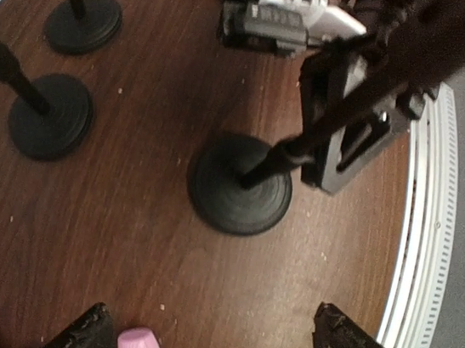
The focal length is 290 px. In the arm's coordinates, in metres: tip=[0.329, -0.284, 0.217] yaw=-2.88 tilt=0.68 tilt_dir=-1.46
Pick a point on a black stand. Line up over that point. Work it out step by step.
Black stand: pixel (83, 21)
Going straight down, the gripper lands at: (190, 270)
Gap right in the image ≈ -0.153 m
Gap up in the image ≈ 0.301 m
Image right, in the arm's axes = (cos(yaw), sin(yaw)) = (cos(-2.88), sin(-2.88)) = (-0.966, -0.259)
Image up, in the arm's axes = (-sin(yaw), cos(yaw)) = (0.259, -0.966)
Move = gap right * image right + gap up * image up = -0.153 * (-0.966, -0.259) + 0.301 * (0.259, -0.966) = (0.226, -0.251) m
New position = tip + move = (0.329, -0.284) + (0.226, -0.251) = (0.555, -0.535) m
Length of the move = sqrt(0.226^2 + (-0.251)^2) = 0.338 m
Lined up already (within 0.02 m)? 0.338 >= 0.02, so no
